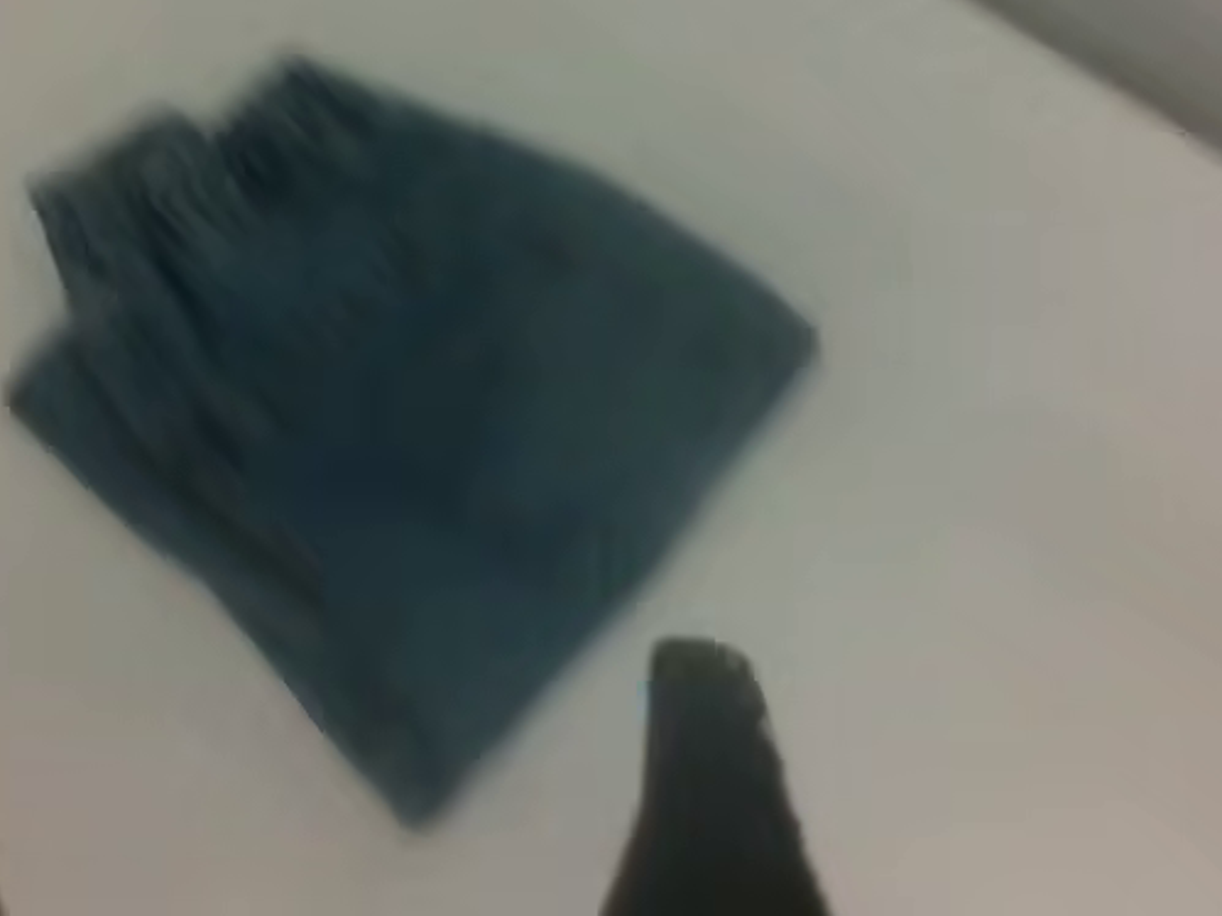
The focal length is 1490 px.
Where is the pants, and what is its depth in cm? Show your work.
Position in the image: (410, 402)
Edge pixels: (119, 137), (631, 594)
Apparent span = sqrt((631 - 119)^2 + (594 - 137)^2) = 686 px
Real span ≈ 29.3 cm
Depth = focal length * real span / apparent span = 1490 * 29.3 / 686 = 63.6 cm
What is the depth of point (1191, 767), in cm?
60.7
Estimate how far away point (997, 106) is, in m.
0.727
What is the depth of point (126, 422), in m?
0.603
